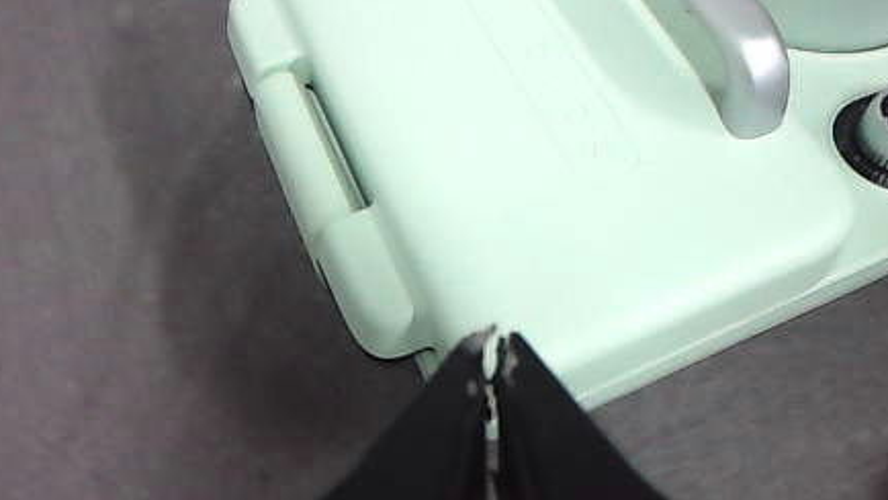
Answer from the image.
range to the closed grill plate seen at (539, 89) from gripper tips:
24.8cm
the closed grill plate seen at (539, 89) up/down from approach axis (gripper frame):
down 3.7cm
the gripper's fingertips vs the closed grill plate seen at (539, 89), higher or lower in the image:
lower
